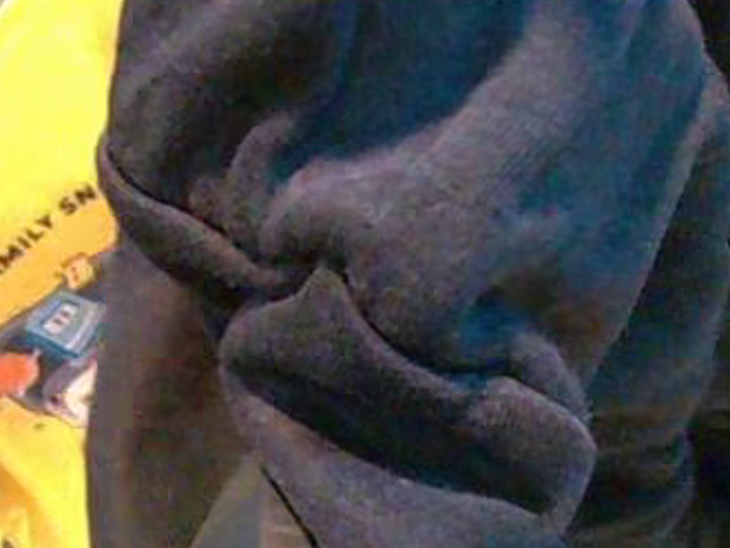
how far is the black cloth near (454, 275) from the point at (596, 339) in real life 1.0 in
how far is the point at (545, 149) from the point at (536, 211) in real life 0.2 in
how far is the point at (631, 34) from the point at (425, 27) in real life 0.7 in
how far is the point at (288, 381) from the point at (363, 206) in real life 0.6 in
If I'm looking through this camera, how far away is the point at (536, 211)? 3.1 in
how far away is the point at (425, 27) from the camera in this shot 3.1 in
